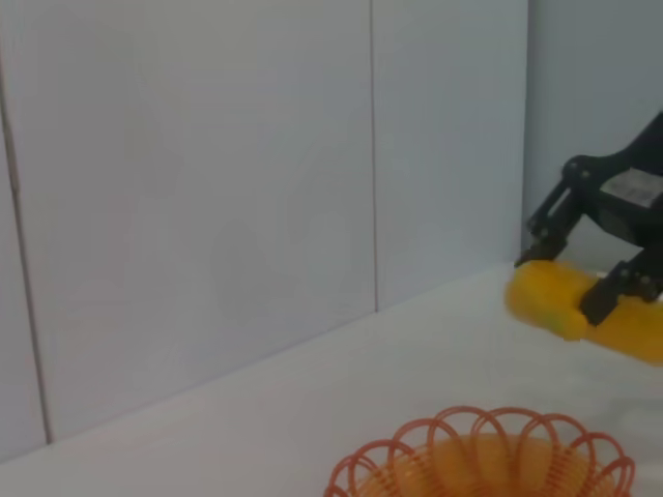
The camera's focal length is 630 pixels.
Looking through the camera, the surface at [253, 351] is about 60.7 cm away.
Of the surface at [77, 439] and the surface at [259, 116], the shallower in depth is the surface at [77, 439].
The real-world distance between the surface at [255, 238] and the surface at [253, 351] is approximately 11.0 cm.
